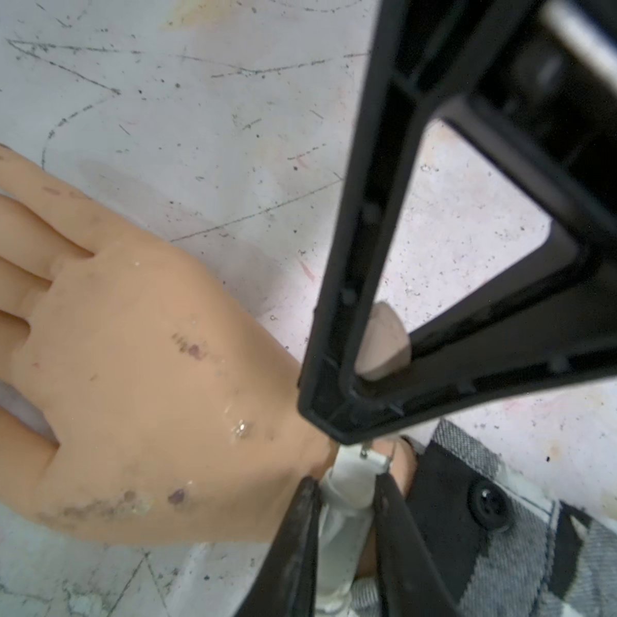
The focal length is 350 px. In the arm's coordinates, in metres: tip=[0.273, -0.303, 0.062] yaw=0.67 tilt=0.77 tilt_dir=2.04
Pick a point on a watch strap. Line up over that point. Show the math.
Watch strap: pixel (352, 482)
Where the gripper would land: (348, 496)
Gap right in the image ≈ 0.000 m
Gap up in the image ≈ 0.004 m
Image right, in the arm's axes = (cos(yaw), sin(yaw)) = (cos(0.67), sin(0.67)) = (0.784, 0.621)
Image up, in the arm's axes = (-sin(yaw), cos(yaw)) = (-0.621, 0.784)
Move = gap right × image right + gap up × image up = 0.000 × (0.784, 0.621) + 0.004 × (-0.621, 0.784) = (-0.002, 0.003) m
Target = tip + move = (0.273, -0.303) + (-0.002, 0.003) = (0.271, -0.300) m
Length of the move = √((-0.002)² + 0.003²) = 0.004 m
Lined up before moving (within 0.02 m)? 0.004 < 0.02, so yes
